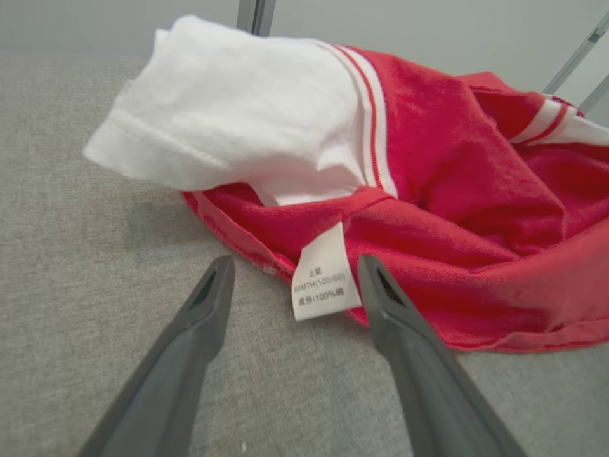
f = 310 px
(1) Using depth, how far is pixel (52, 74) from pixel (87, 378)?
Options: 350 millimeters | 200 millimeters
Solution: 200 millimeters
(2) Given pixel (87, 378) and pixel (431, 43), return the one farther from the camera.
Options: pixel (431, 43) | pixel (87, 378)
Solution: pixel (431, 43)
(3) Is pixel (346, 182) less than 82 millimeters out from the lens?
Options: Yes | No
Solution: No
(4) What's the z-distance of pixel (325, 402) from the camera?
Options: 119 millimeters | 442 millimeters | 230 millimeters | 62 millimeters
Solution: 119 millimeters
(5) From this vantage point, how far off is pixel (115, 323)?
Options: 240 millimeters | 111 millimeters
Solution: 111 millimeters
(6) Camera distance of pixel (362, 398)?
Options: 125 millimeters | 224 millimeters
Solution: 125 millimeters
